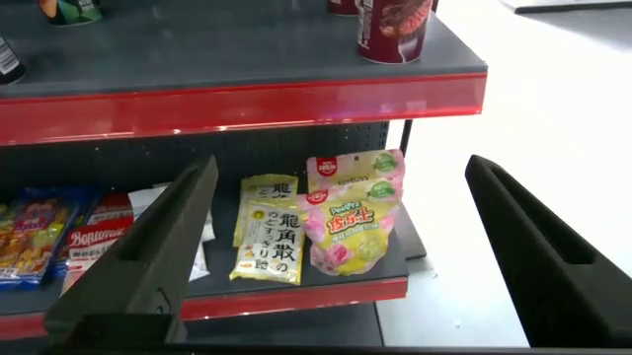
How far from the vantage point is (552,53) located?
257.0 centimetres

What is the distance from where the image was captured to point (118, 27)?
1.383 feet

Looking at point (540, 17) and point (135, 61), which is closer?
point (135, 61)

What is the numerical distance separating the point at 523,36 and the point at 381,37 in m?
3.16

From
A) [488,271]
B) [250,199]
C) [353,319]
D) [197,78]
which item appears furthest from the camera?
[488,271]

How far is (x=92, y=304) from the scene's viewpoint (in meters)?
0.07

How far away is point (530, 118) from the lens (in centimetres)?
205.2

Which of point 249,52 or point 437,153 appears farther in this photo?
point 437,153

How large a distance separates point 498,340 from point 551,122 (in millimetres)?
1520

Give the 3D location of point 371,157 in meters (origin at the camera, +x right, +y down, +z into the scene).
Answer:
(0.102, -0.037, 0.581)

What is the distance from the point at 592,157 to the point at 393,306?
1.53 meters

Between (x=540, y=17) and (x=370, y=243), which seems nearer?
(x=370, y=243)

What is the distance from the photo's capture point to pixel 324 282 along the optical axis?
0.62m

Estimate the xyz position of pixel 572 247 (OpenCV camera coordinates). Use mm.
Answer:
(65, 17, 81)

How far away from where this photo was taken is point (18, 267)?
0.62 metres

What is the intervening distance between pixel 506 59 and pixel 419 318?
2.24 metres

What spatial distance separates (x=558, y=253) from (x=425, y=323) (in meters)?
1.27

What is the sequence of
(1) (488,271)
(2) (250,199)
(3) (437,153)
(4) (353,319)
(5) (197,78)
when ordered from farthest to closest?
(3) (437,153)
(1) (488,271)
(4) (353,319)
(2) (250,199)
(5) (197,78)

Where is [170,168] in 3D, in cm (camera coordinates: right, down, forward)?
(-35.0, -2.4, 79.2)

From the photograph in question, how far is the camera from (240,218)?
2.332 feet

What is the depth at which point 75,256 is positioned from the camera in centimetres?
62.6

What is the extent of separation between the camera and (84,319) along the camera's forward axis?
2.42 inches

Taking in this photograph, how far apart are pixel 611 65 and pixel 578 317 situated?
3367 mm
